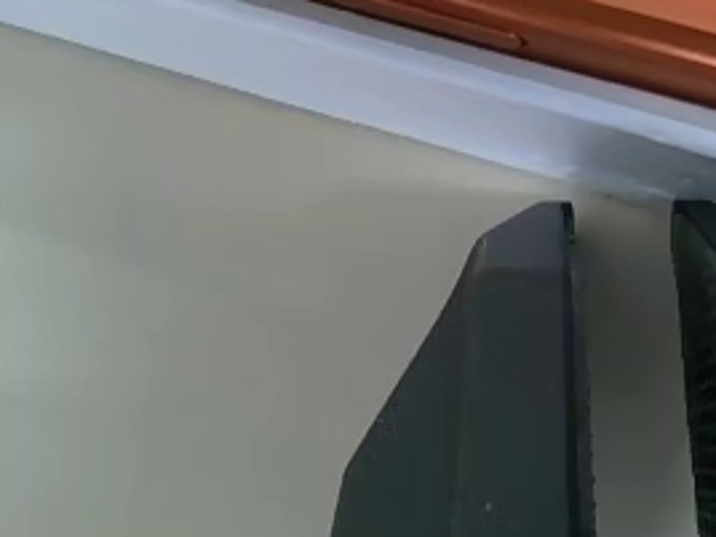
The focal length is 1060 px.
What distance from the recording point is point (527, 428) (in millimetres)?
64

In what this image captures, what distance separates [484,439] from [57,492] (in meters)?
0.049

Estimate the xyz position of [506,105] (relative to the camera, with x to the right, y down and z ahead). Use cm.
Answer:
(1.2, -1.4, 8.7)

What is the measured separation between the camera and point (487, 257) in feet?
0.257

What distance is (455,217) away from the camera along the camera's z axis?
4.01 inches

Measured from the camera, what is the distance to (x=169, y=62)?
0.342 feet

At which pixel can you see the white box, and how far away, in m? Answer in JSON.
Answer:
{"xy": [471, 116], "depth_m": 0.092}

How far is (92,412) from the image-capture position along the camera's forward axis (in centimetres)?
10.1

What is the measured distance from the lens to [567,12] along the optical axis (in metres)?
0.082

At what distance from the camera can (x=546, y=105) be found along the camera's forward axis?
8.5 centimetres

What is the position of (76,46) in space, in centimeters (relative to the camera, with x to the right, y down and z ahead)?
(-2.7, -2.2, 10.7)

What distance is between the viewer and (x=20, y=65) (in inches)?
4.24

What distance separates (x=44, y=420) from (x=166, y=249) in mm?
18

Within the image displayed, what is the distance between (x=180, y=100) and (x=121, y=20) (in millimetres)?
11

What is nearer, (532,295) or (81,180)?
(532,295)

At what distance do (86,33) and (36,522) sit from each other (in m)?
0.044
